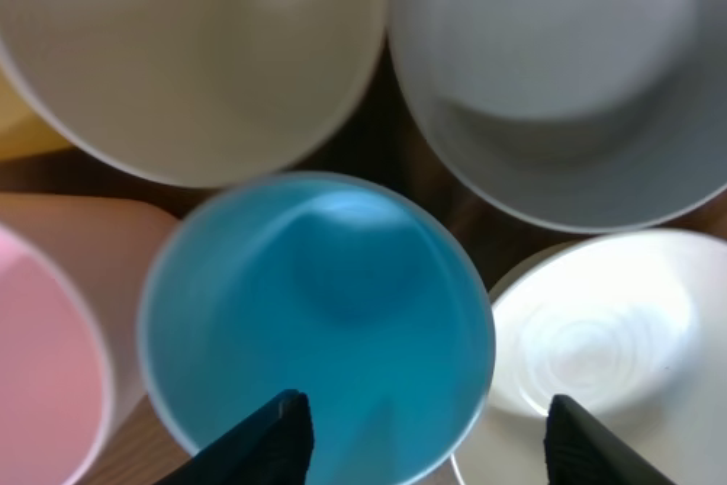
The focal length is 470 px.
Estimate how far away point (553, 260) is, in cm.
14.1
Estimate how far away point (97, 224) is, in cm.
12.4
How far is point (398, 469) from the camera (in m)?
0.112
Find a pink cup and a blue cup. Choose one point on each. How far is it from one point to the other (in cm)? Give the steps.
Pink cup: pixel (57, 249), depth ≈ 10.1 cm
Blue cup: pixel (315, 296), depth ≈ 17.9 cm
Offset across the image ≈ 4.2 cm
Depth offset = 17.9 - 10.1 = 7.8 cm
Distance = sqrt(offset across the image^2 + depth offset^2) = sqrt(4.2^2 + 7.8^2) = 8.9 cm
